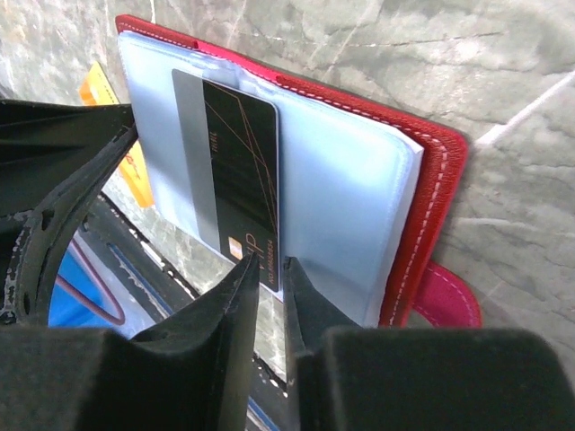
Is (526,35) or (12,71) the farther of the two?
(12,71)

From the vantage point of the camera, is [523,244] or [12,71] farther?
[12,71]

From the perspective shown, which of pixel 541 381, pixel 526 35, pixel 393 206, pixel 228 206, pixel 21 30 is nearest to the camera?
pixel 541 381

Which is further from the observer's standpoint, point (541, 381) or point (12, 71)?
point (12, 71)

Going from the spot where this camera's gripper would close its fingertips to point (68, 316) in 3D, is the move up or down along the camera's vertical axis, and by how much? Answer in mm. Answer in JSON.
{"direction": "down", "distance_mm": 120}

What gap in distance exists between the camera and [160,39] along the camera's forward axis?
0.504 ft

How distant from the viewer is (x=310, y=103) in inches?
4.29

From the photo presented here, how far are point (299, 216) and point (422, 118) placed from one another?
53mm

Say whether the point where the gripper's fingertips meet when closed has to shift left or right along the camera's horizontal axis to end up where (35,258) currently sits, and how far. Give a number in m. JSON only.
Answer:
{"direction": "left", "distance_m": 0.083}

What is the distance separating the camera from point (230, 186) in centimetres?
15.4

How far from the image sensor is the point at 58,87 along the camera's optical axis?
0.916 feet

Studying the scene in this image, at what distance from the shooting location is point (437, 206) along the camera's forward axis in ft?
0.328

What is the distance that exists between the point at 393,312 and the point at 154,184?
138 millimetres

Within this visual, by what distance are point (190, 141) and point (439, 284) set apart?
0.352ft

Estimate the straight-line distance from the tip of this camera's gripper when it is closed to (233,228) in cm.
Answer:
2.8

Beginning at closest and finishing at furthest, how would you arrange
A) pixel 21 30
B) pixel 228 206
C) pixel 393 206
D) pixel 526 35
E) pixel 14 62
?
pixel 526 35 → pixel 393 206 → pixel 228 206 → pixel 21 30 → pixel 14 62

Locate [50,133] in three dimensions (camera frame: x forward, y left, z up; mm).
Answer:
(172, 106, 37)

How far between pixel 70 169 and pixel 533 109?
167 millimetres

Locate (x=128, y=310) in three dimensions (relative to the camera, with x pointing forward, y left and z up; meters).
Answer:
(0.448, 0.184, -0.110)

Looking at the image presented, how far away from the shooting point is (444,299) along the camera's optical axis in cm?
11.5

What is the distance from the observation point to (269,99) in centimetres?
11.8

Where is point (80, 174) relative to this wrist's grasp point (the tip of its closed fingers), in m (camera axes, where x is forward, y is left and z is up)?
(0.012, 0.080, 0.035)

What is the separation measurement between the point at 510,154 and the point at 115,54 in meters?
0.186

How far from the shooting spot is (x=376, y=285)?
0.399 feet

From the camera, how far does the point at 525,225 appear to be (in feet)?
0.296

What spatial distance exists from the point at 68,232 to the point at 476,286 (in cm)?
15.8

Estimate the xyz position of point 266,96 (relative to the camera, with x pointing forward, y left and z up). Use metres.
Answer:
(0.119, 0.006, 0.036)
